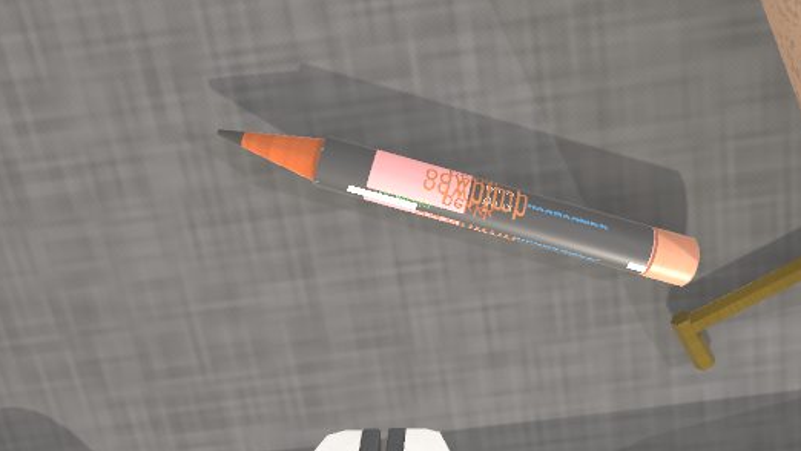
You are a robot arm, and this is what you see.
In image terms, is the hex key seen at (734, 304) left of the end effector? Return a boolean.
false
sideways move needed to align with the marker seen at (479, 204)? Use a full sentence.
Measured left/right from the fingertips, the marker seen at (479, 204) sits 1.6 centimeters to the right.
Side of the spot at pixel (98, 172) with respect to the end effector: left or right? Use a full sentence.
From the hand's current position, the spot at pixel (98, 172) is to the left.
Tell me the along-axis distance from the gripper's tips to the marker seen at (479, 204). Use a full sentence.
Depth-wise, along the approach, the marker seen at (479, 204) lies in front of the fingers by 11.8 centimeters.
